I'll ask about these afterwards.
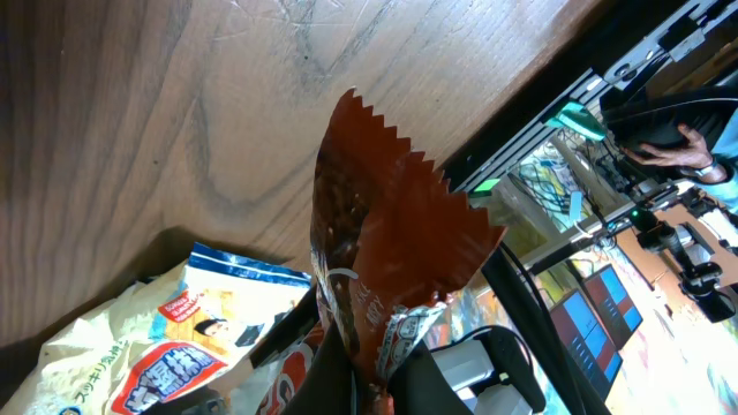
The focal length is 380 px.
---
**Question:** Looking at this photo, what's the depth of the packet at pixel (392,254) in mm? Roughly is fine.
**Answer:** It's roughly 69 millimetres from the lens.

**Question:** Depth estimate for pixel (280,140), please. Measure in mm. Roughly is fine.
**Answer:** Somewhere near 182 millimetres.

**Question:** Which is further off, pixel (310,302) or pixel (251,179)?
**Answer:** It would be pixel (310,302).

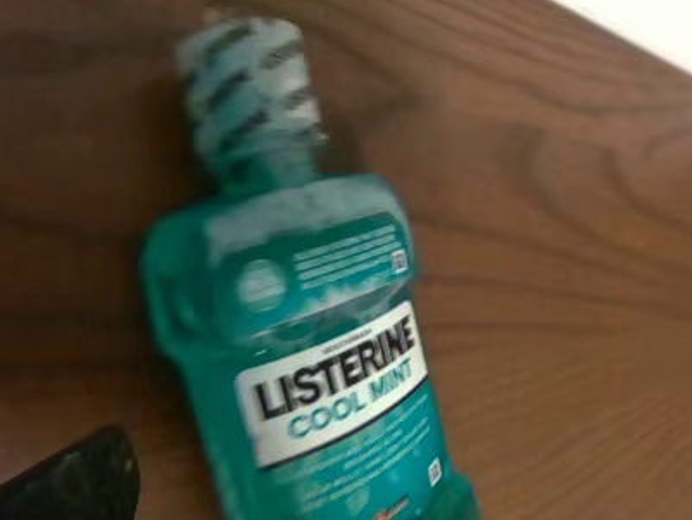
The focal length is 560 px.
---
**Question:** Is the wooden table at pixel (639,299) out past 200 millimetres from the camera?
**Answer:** yep

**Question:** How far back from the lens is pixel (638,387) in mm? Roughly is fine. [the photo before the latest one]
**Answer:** It's about 1935 millimetres away.

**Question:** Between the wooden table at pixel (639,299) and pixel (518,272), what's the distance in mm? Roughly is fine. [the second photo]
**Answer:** It comes to 109 millimetres.

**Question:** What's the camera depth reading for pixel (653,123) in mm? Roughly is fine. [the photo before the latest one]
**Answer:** 774 millimetres.

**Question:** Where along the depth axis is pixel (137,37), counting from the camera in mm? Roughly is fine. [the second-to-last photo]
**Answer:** It's 112 millimetres away.

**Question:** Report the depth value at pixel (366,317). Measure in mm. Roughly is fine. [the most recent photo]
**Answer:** It's about 137 millimetres away.

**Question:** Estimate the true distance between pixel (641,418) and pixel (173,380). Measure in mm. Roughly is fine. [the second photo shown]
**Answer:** They're about 257 millimetres apart.

